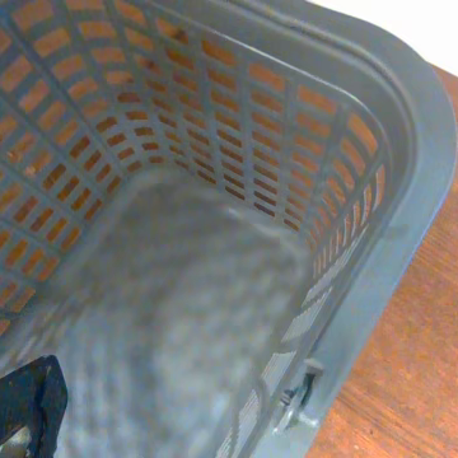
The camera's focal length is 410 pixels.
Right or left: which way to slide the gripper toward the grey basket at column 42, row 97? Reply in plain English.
To reach the grey basket, the hand has to go left.
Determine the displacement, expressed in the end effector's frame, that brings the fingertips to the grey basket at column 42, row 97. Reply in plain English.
In the end effector's own frame, reaching the grey basket at column 42, row 97 takes a move of 18.1 cm to the left, 2.4 cm up and 26.6 cm forward.
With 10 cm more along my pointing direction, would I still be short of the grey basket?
Yes
